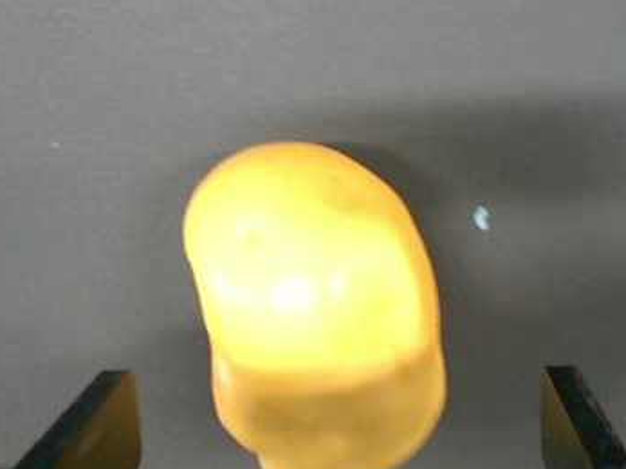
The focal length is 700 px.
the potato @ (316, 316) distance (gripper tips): 2.6 cm
